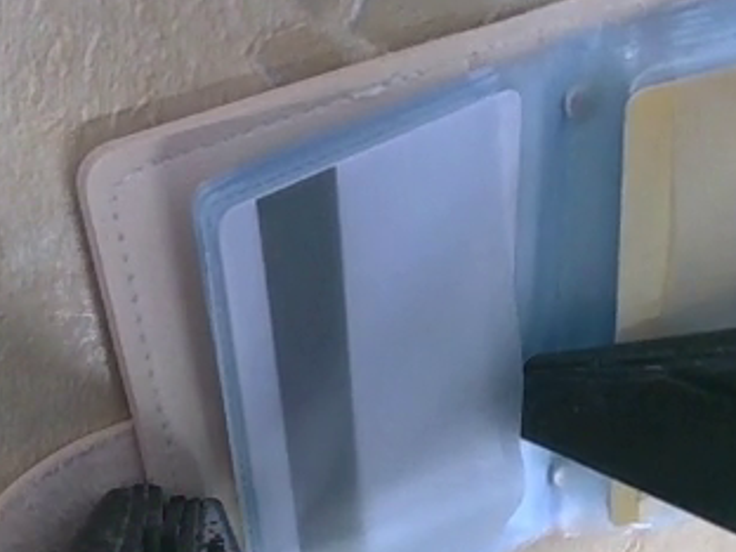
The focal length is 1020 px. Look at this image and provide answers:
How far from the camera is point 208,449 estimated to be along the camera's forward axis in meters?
0.150

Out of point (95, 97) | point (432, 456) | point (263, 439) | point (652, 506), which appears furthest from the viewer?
point (652, 506)

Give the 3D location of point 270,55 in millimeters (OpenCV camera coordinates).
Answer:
(-13, -29, 134)

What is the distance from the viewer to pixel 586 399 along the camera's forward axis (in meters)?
0.175

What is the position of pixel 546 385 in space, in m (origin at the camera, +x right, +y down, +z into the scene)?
(0.029, 0.019, 0.176)

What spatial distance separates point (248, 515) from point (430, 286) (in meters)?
0.045

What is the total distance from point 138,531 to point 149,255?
0.124 ft

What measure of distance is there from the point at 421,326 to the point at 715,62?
6.3cm

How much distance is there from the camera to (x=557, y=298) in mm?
176

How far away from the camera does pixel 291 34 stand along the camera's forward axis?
0.441 feet

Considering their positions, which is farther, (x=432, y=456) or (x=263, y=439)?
(x=432, y=456)

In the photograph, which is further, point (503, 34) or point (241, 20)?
point (503, 34)

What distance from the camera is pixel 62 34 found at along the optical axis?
0.117m

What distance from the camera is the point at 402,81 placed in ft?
0.482

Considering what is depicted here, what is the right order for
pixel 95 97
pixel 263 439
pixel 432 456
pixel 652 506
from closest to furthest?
pixel 95 97 → pixel 263 439 → pixel 432 456 → pixel 652 506

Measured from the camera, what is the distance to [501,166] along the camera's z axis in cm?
15.8

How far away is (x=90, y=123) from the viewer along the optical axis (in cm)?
12.3

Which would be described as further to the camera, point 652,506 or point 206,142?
point 652,506

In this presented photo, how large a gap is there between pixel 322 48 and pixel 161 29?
0.024 m

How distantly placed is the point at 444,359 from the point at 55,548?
67 mm

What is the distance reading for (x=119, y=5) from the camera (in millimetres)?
119

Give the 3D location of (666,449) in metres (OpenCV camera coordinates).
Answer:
(0.048, 0.029, 0.174)

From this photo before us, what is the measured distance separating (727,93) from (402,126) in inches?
2.32
